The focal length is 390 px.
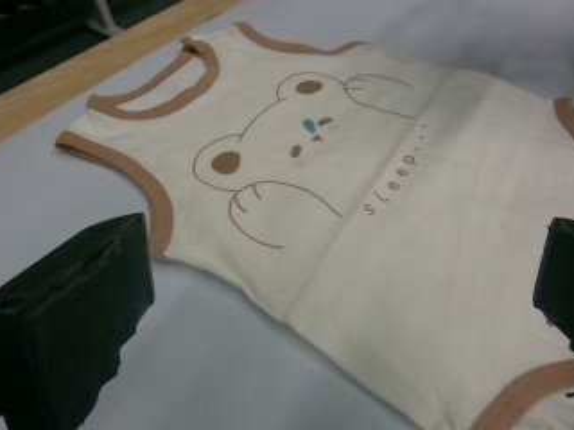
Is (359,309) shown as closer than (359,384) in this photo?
No

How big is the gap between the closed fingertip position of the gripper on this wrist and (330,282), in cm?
11.3

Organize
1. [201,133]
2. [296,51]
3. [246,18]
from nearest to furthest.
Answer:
[201,133]
[296,51]
[246,18]

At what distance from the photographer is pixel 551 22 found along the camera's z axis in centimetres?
40.1

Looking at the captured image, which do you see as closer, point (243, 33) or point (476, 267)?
point (476, 267)

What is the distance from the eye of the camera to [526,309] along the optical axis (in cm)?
20.1

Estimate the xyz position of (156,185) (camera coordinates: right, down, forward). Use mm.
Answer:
(-88, -20, 270)

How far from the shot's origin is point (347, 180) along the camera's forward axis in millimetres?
266

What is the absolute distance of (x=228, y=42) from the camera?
38.5 centimetres

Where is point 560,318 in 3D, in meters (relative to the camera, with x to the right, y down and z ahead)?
(0.057, 0.022, 0.078)

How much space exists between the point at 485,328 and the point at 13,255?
0.896 ft

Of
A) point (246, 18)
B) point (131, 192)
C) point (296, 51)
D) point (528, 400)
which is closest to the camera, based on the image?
point (528, 400)

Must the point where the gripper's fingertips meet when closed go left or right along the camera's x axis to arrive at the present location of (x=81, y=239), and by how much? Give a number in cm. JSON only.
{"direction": "left", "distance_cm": 5.7}

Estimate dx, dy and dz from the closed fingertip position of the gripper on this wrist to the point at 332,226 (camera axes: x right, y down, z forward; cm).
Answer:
(1.3, 0.5, 13.1)

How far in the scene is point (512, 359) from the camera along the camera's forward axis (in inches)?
7.31

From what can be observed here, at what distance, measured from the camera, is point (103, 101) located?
0.325 meters

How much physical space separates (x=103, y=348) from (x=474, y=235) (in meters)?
0.219

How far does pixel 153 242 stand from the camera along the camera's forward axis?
239 mm

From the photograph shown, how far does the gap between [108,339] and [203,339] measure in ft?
0.443

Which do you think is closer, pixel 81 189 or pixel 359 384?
pixel 359 384

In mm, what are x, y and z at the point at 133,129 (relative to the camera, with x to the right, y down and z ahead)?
(-119, -67, 310)

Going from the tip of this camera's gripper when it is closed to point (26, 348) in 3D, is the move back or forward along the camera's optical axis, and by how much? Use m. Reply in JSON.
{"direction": "back", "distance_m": 0.055}

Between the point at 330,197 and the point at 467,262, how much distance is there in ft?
0.303

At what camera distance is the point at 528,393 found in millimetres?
174

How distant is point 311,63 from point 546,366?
298 mm

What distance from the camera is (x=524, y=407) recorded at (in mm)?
171
